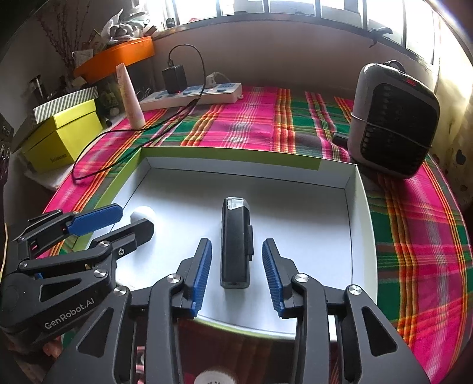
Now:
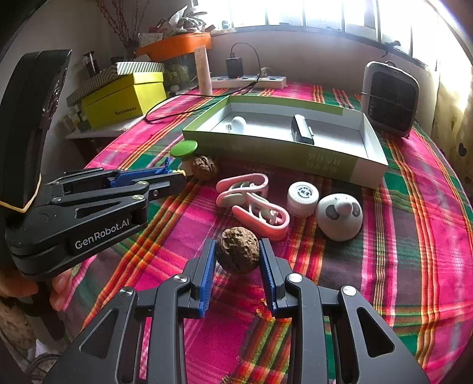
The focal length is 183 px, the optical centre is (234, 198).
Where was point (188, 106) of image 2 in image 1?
[112, 152]
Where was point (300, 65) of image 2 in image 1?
[262, 63]
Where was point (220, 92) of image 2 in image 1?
[155, 118]
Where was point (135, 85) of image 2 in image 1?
[58, 129]
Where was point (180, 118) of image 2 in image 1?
[99, 177]
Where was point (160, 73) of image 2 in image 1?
[91, 101]
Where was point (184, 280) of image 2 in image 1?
on the gripper
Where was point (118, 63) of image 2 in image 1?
[35, 109]
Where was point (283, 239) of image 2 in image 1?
out of view
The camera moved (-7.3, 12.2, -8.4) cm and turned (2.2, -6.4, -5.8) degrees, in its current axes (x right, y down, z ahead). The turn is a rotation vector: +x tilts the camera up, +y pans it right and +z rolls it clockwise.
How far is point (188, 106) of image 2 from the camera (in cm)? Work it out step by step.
In image 1: (112, 152)
Lens distortion: too large to triangulate
Depth ~ 38.0 cm
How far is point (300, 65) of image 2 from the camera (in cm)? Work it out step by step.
In image 1: (262, 63)
Lens distortion: too large to triangulate
Depth ~ 48.5 cm
